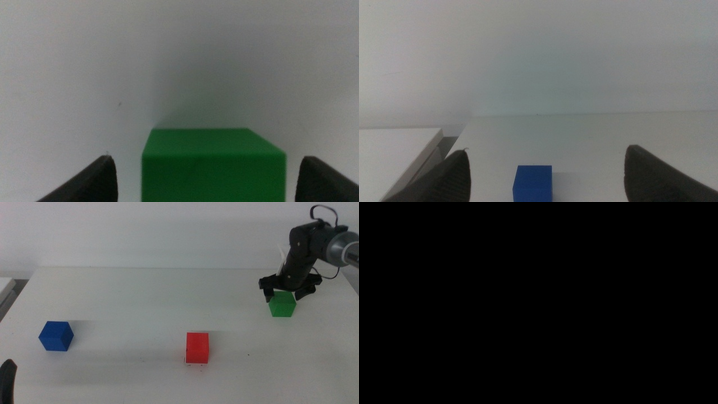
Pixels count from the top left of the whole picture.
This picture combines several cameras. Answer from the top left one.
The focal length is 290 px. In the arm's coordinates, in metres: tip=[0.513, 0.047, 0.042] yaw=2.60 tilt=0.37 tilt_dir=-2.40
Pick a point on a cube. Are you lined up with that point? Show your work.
Cube: at (213, 174)
Where the gripper would land: (204, 183)
Error right in the picture ≈ 0.004 m
Error up in the picture ≈ 0.003 m
Picture right, in the arm's axes = (cos(yaw), sin(yaw)) = (cos(2.60), sin(2.60)) = (-0.857, 0.516)
Picture up, in the arm's axes = (-sin(yaw), cos(yaw)) = (-0.516, -0.857)
Move = error right × picture right + error up × picture up = 0.004 × (-0.857, 0.516) + 0.003 × (-0.516, -0.857) = (-0.005, -0.001) m
Goal = tip + move = (0.513, 0.047) + (-0.005, -0.001) = (0.508, 0.046) m
Length of the move = √((-0.005)² + (-0.001)²) = 0.005 m
Lined up (within 0.02 m)? 0.005 < 0.02, so yes
